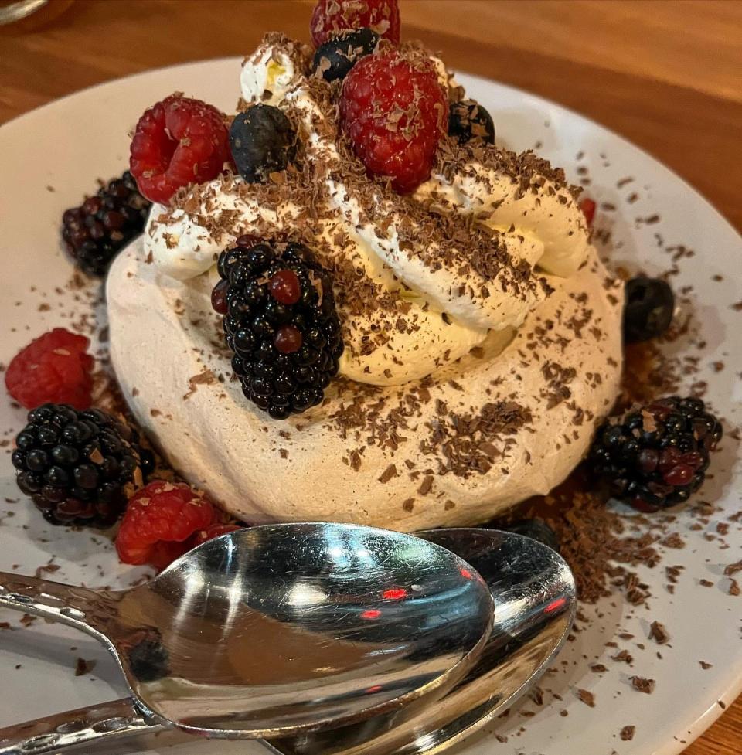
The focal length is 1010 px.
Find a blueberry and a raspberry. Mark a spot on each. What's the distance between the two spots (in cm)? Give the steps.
Blueberry: at (261, 142), depth ≈ 17.2 cm
Raspberry: at (394, 117), depth ≈ 16.6 cm
Difference across the image ≈ 2.3 cm
Depth difference = 17.2 - 16.6 = 0.6 cm
Total distance = √(difference across the image² + depth difference²) = √(2.3² + 0.6²) = 2.4 cm
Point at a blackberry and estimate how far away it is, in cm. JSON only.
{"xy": [278, 324], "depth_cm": 15.9}
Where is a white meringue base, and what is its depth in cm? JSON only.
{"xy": [316, 440], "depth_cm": 18.1}
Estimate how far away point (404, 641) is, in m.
0.160
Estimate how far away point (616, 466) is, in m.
0.191
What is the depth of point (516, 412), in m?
0.186
